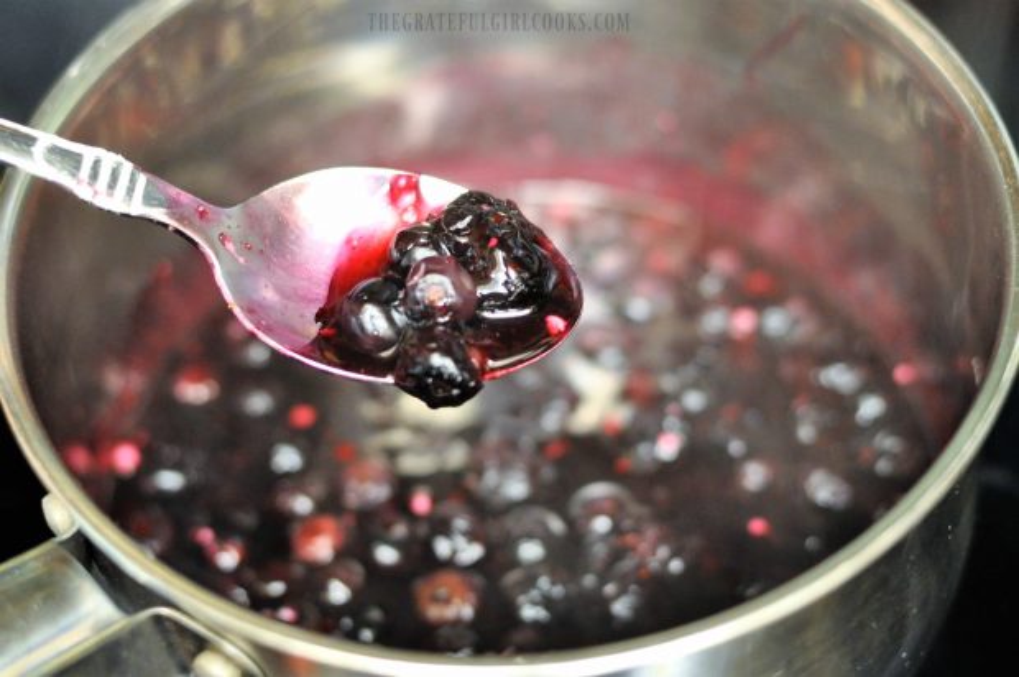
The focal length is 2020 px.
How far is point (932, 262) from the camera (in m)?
0.358
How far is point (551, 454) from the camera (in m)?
0.367
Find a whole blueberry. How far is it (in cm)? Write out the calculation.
Pixel: (436, 367)
Edges: (401, 342), (472, 395)
Size in the image = √((472 - 401)² + (395 - 342)²) = 89 px
Real size ≈ 1.3 cm
Depth = focal length · real size / size in the image = 2020 · 1.3 / 89 = 29.5 cm
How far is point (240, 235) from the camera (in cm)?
32.0
